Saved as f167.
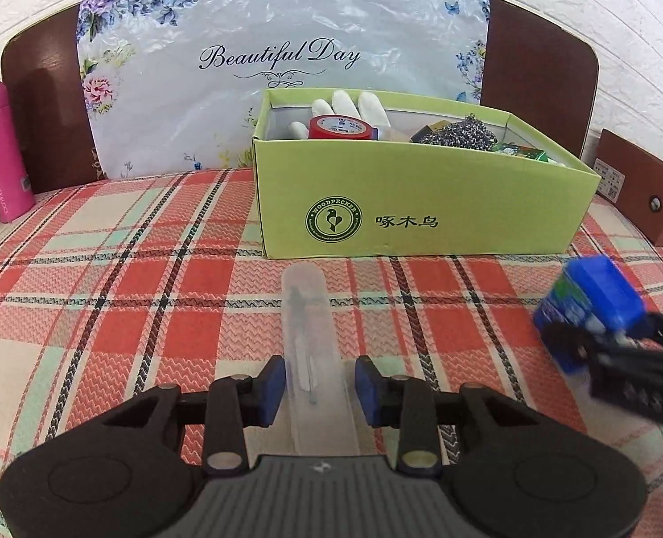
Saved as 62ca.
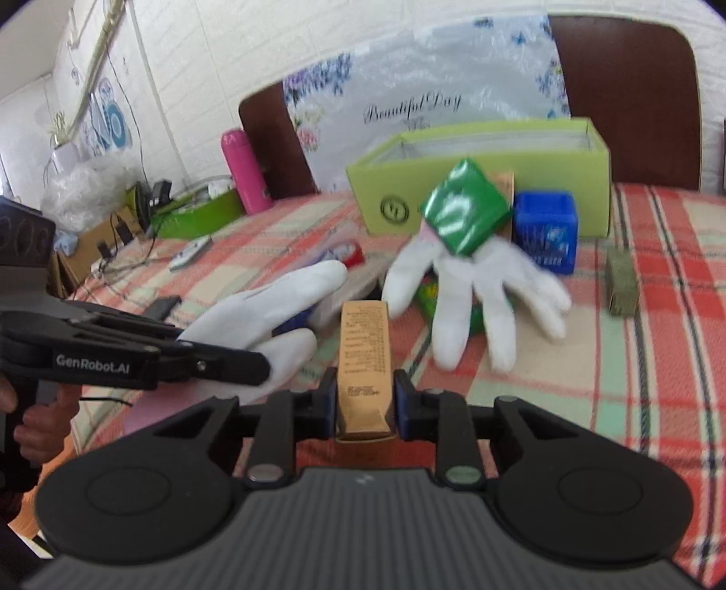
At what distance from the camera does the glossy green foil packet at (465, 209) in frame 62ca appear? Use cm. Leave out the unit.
26.2

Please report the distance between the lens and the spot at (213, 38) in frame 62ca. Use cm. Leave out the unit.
55.9

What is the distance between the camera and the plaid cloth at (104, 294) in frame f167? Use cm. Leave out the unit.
19.2

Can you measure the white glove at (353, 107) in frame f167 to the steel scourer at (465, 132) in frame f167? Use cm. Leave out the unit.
12.8

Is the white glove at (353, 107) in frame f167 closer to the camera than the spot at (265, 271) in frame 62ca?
yes

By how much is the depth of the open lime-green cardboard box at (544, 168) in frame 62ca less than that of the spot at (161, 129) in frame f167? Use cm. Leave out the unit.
7.8

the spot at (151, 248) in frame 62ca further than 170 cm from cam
no

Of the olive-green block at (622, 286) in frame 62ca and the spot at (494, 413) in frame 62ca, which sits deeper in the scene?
olive-green block at (622, 286) in frame 62ca

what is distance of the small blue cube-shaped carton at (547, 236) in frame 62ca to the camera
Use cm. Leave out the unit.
24.0

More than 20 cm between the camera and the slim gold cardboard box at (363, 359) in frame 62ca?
no

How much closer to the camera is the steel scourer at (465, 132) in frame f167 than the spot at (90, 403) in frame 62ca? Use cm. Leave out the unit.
6.6

